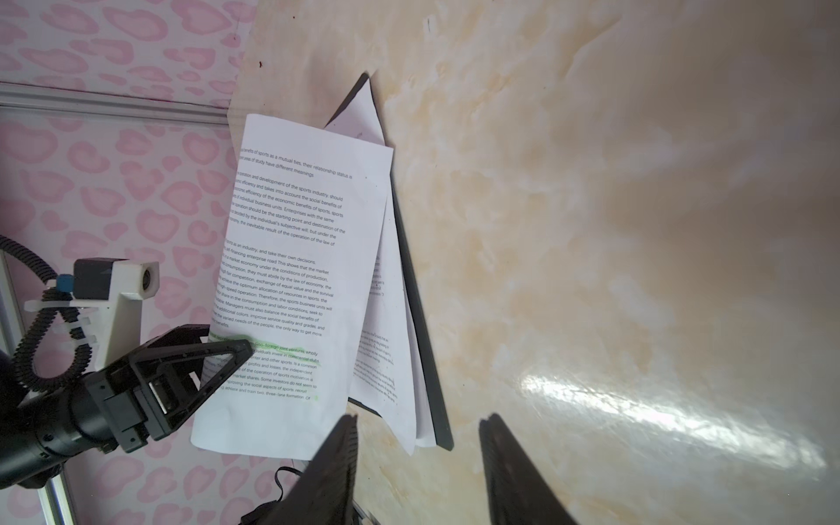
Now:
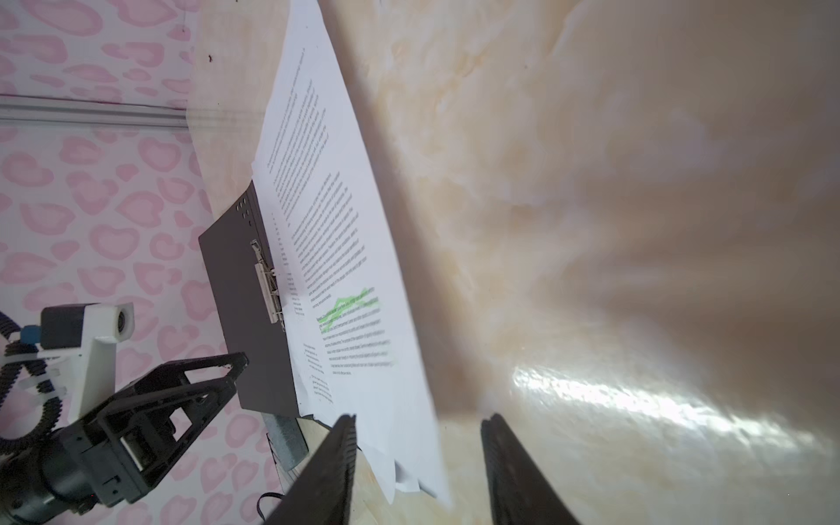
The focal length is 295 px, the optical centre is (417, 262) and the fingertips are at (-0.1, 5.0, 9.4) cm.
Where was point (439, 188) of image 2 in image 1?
[469, 179]
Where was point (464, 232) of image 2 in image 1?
[488, 215]
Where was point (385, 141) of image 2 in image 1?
[425, 140]
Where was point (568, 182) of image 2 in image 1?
[573, 174]
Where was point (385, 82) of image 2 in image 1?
[428, 94]
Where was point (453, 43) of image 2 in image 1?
[487, 66]
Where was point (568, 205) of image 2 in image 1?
[572, 192]
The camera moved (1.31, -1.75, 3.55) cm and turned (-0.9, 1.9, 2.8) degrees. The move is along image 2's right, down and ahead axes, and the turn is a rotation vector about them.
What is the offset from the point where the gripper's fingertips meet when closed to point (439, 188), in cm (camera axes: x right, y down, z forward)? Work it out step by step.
In image 1: (469, 179)
Lens distortion: small
Corrected for the turn = (469, 179) rotated by (0.9, -1.9, -2.8) degrees = (455, 172)
Disparity in x = 455 - 439 = 16 px
Pixels from centre = 455 - 417 = 38 px
Depth = (focal length * move right - pixels from centre * move ahead) / disparity = (295 * 1.31 - 38 * 3.55) / 16 = (386.45 - 134.9) / 16 = 251.55 / 16 = 15.7 cm
Right of the camera ≈ 1.2 cm
Down from the camera ≈ -3.7 cm
From the fingertips = (right, down, depth) - fingertips = (1.2, -3.7, 15.7) - (-0.1, 5.0, 9.4) = (1.3, -8.7, 6.3) cm
Between the fingers? no
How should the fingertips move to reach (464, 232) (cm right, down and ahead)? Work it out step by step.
In image 1: (488, 215)
Lens distortion: small, but non-square pixels can throw off triangulation
Depth by eye ≈ 14.3 cm
Right of the camera = (x - centre x) * depth / focal length = (464 - 417) * 14.3 / 295 = 2.3 cm
Down from the camera = (y - centre y) * depth / focal length = (232 - 262) * 14.3 / 295 = -1.5 cm
From the fingertips = (right, down, depth) - fingertips = (2.3, -1.5, 14.3) - (-0.1, 5.0, 9.4) = (2.4, -6.5, 4.9) cm
Between the fingers? no
